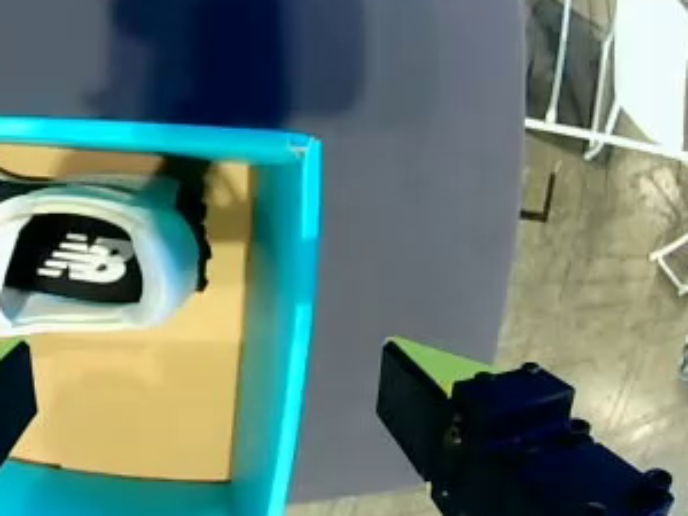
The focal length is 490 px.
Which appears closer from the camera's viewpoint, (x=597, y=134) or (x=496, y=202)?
(x=496, y=202)

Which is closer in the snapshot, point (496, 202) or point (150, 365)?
point (150, 365)

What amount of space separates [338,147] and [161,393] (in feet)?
0.757

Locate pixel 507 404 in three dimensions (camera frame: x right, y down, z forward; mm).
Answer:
(32, 28, 86)

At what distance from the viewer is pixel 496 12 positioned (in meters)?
0.372

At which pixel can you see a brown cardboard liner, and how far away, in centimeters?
(147, 404), 34.9 centimeters

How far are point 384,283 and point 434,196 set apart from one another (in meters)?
0.080

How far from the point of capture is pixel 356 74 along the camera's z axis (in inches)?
13.49

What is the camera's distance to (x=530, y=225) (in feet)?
4.666

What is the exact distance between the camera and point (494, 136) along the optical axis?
0.395 m

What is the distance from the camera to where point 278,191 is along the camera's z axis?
260mm

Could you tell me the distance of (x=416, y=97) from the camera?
0.362m

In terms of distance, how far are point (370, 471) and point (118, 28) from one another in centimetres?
44.0

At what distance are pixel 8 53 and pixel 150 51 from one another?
0.107 metres

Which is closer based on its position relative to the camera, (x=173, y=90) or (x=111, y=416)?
(x=173, y=90)

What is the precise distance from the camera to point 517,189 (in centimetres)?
41.5

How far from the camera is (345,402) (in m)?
0.409

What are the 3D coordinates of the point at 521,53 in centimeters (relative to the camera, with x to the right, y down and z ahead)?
(16.9, -16.8, 38.8)
